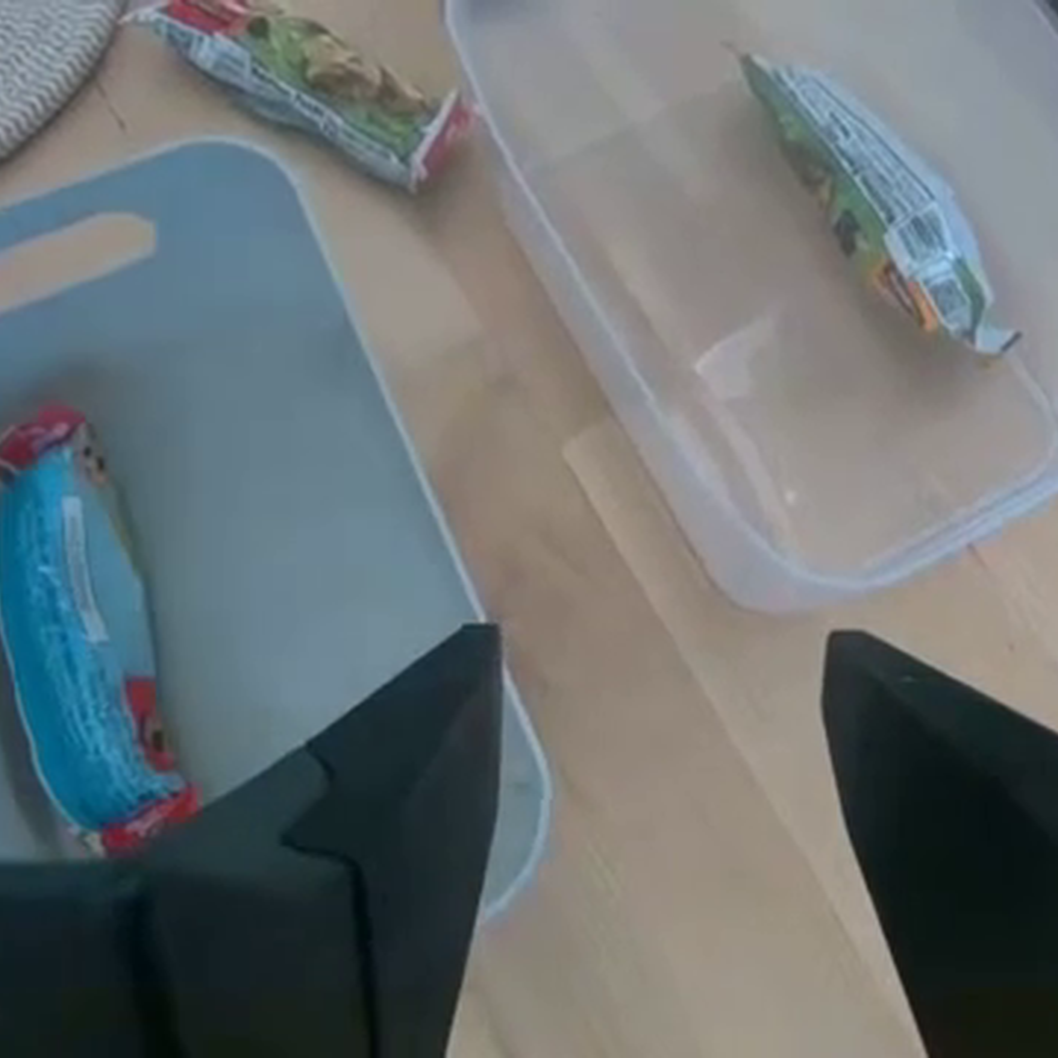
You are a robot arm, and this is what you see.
Prompt: I'd like the distance from the camera to the green-tan bar. In m, please. Reply in plain English.
Response: Around 0.291 meters.

Prompt: How much is the width of the green-tan bar in m? Reply in plain English.
Response: Probably around 0.032 meters.

